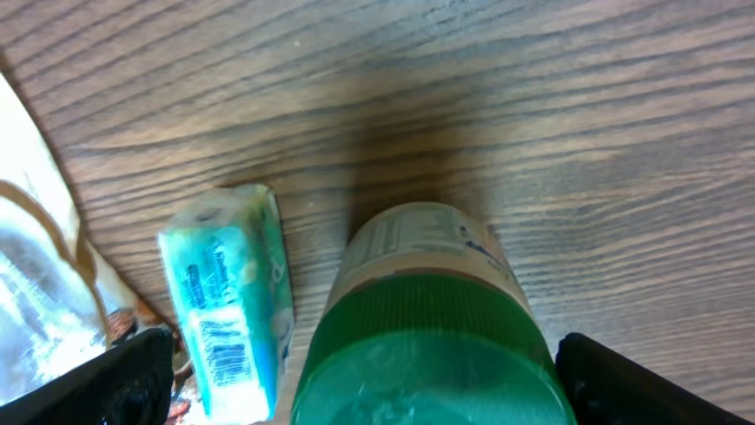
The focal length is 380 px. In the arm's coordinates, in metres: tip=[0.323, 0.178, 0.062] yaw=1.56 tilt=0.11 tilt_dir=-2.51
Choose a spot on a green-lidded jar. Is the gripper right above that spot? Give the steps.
Green-lidded jar: pixel (428, 355)
Going straight down, the gripper lands at: (385, 237)
Gap right in the picture: about 0.013 m
Gap up in the picture: about 0.014 m, after correcting for the viewing angle (in raw pixels, the point is below the landing spot)
Picture right, in the arm's axes = (cos(yaw), sin(yaw)) = (cos(1.56), sin(1.56)) = (0.011, 1.000)
Picture up, in the arm's axes = (-sin(yaw), cos(yaw)) = (-1.000, 0.011)
Move = gap right * picture right + gap up * picture up = 0.013 * (0.011, 1.000) + 0.014 * (-1.000, 0.011) = (-0.014, 0.013) m
New position = tip + move = (0.323, 0.178) + (-0.014, 0.013) = (0.309, 0.191) m
Length of the move = sqrt((-0.014)^2 + 0.013^2) = 0.019 m
Lined up (within 0.02 m)? 0.019 < 0.02, so yes
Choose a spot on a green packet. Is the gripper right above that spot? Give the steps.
Green packet: pixel (221, 237)
Going straight down, the gripper lands at: (385, 237)
Gap right in the picture: about -0.046 m
Gap up in the picture: about 0.020 m
Picture right, in the arm's axes = (cos(yaw), sin(yaw)) = (cos(1.56), sin(1.56)) = (0.011, 1.000)
Picture up, in the arm's axes = (-sin(yaw), cos(yaw)) = (-1.000, 0.011)
Move = gap right * picture right + gap up * picture up = -0.046 * (0.011, 1.000) + 0.020 * (-1.000, 0.011) = (-0.021, -0.046) m
New position = tip + move = (0.323, 0.178) + (-0.021, -0.046) = (0.302, 0.132) m
Length of the move = sqrt((-0.021)^2 + (-0.046)^2) = 0.051 m
Lined up (within 0.02 m)? 0.051 >= 0.02, so no
